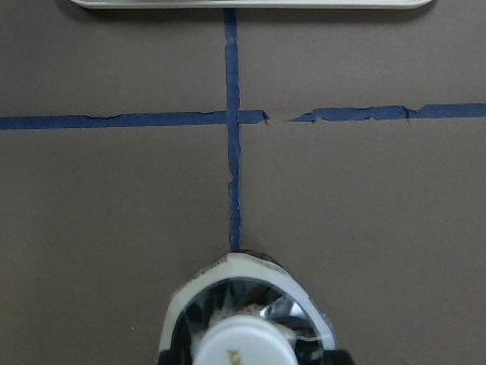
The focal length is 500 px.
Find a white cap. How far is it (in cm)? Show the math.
Position in the image: (263, 345)
Opposite edges: (200, 342), (287, 342)
Size in the image = 287 − 200 = 87 px
Physical size ≈ 3.0 cm
Distance from the camera = focal length × physical size ÷ size in the image = 500 × 3.0 ÷ 87 = 17.2 cm
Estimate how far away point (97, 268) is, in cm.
35.2
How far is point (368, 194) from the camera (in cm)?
34.9
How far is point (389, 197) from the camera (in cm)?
34.8
